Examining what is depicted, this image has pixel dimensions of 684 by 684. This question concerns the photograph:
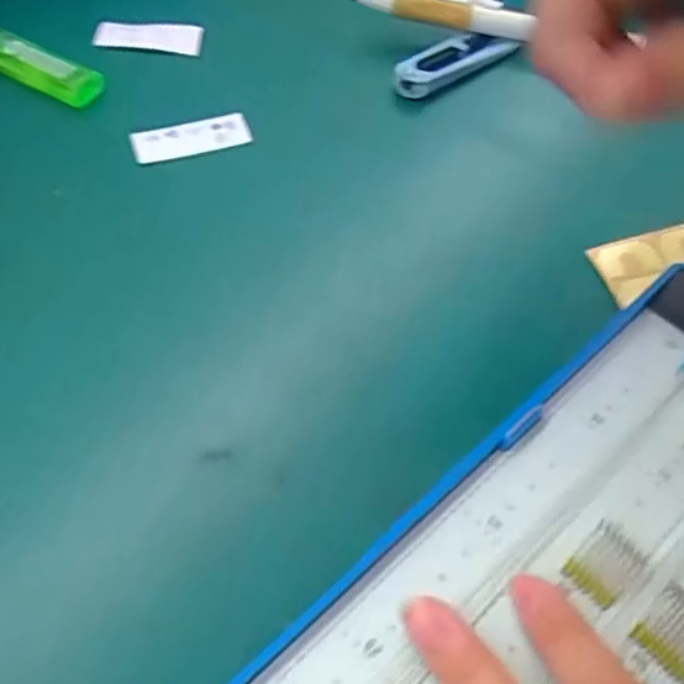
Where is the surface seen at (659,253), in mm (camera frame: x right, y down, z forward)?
(124, -34, 277)

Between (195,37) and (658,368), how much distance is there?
0.253 metres

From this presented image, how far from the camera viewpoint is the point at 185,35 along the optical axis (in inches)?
13.29

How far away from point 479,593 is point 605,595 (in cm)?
3.5

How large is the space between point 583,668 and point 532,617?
0.73 inches

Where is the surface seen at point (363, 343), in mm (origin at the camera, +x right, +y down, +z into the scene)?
(17, 1, 568)

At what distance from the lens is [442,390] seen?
55.3 centimetres

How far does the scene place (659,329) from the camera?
0.830 ft

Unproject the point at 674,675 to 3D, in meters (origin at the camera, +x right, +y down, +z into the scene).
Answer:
(0.088, 0.089, 0.189)

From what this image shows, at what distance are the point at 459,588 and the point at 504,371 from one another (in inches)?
13.50

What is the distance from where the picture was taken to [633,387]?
0.241 metres

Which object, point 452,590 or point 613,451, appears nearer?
point 452,590

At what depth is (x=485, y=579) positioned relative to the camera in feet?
0.664

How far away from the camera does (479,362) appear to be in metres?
0.535

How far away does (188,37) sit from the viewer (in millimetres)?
337

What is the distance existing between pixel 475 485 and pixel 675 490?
6.2 cm

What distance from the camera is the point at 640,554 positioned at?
0.673ft

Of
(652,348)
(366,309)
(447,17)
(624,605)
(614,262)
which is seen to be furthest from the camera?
(366,309)

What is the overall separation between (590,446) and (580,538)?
0.032 meters

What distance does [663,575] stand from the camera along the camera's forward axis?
203 mm

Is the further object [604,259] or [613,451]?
[604,259]

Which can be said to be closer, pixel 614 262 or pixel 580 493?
pixel 580 493

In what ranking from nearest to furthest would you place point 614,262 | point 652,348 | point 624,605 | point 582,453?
point 624,605, point 582,453, point 652,348, point 614,262
